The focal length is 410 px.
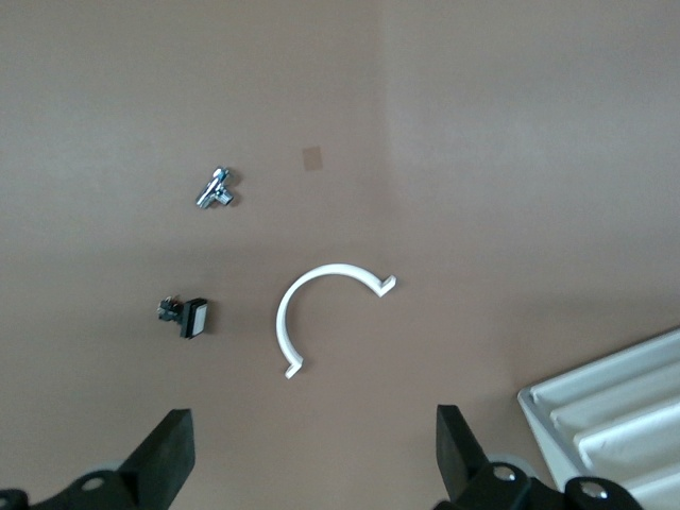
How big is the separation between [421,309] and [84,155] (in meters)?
0.503

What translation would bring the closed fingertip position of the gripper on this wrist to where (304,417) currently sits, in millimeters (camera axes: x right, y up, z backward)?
(-46, -167, -434)

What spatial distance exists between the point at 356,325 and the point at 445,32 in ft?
1.303

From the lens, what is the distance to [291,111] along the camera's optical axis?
0.533 m

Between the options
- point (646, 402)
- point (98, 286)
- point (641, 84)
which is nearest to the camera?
point (646, 402)

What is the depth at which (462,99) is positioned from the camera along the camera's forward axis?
523mm

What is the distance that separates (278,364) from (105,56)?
18.55 inches

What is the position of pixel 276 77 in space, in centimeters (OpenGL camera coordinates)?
(-8.6, 23.5, -52.7)

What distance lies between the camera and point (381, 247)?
55.6 centimetres

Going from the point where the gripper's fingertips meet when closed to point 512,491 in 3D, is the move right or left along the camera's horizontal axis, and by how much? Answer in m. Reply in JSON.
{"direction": "right", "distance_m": 0.050}

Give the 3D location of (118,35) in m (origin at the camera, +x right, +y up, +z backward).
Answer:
(-0.290, 0.289, -0.526)

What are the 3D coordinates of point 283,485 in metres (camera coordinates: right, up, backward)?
(-0.091, -0.339, -0.616)

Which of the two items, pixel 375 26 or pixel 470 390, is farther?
pixel 470 390

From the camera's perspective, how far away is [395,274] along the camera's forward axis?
56.1 centimetres

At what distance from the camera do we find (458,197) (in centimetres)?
54.2

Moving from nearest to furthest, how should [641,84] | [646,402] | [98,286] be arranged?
1. [646,402]
2. [641,84]
3. [98,286]

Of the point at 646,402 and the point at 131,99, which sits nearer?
the point at 646,402

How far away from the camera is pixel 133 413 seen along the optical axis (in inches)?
23.93

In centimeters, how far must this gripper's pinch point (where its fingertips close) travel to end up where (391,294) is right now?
40.9

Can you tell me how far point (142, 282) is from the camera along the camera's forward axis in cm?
57.7

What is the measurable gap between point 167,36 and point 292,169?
23.2 centimetres

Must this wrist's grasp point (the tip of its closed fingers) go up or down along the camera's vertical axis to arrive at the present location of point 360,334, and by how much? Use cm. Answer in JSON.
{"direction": "down", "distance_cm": 4.2}

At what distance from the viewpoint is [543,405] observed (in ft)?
1.802

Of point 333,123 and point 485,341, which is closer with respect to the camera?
point 333,123

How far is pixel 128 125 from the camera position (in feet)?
1.784

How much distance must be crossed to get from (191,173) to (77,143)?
6.33 inches

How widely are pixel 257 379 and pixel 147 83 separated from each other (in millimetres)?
429
